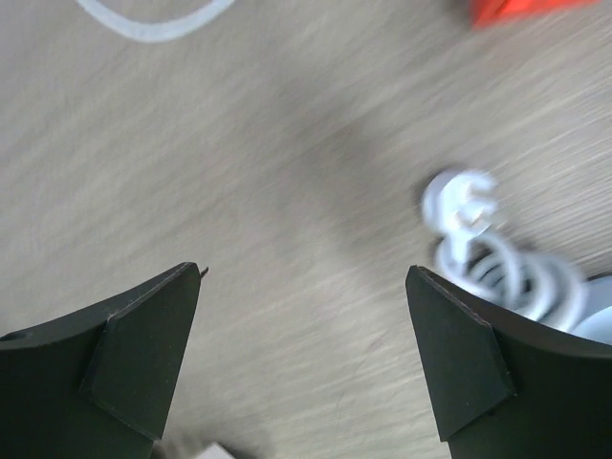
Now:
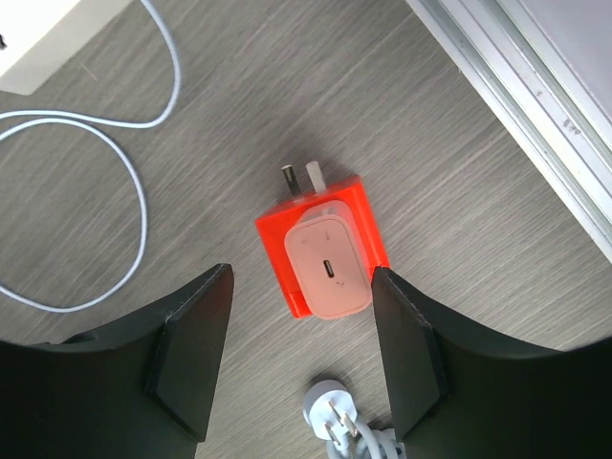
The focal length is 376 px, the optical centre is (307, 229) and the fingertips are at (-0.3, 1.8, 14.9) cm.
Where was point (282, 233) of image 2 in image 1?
out of view
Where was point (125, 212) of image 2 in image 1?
out of view
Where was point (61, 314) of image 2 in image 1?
[140, 44]
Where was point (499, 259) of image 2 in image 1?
out of view
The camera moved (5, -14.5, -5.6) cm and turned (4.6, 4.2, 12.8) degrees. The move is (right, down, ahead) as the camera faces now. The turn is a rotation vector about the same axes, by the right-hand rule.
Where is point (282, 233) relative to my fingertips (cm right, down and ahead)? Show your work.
In image 1: out of view, so can't triangulate
Depth ≈ 19.1 cm
Right of the camera = (x - centre x) * depth / focal length = (282 - 307) * 19.1 / 376 = -1.3 cm
Down from the camera = (y - centre y) * depth / focal length = (233 - 229) * 19.1 / 376 = 0.2 cm
From the fingertips = (right, down, depth) - fingertips = (-1.3, 0.2, 19.1) - (-0.3, 1.8, 14.9) = (-1.0, -1.6, 4.2) cm
Between the fingers? no
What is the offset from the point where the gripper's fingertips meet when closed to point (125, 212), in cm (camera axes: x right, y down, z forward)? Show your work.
In image 1: out of view, so can't triangulate
Depth ≈ 26.6 cm
Right of the camera = (x - centre x) * depth / focal length = (125 - 307) * 26.6 / 376 = -12.9 cm
Down from the camera = (y - centre y) * depth / focal length = (212 - 229) * 26.6 / 376 = -1.2 cm
From the fingertips = (right, down, depth) - fingertips = (-12.9, -1.2, 26.6) - (-0.3, 1.8, 14.9) = (-12.6, -3.0, 11.7) cm
Between the fingers? no
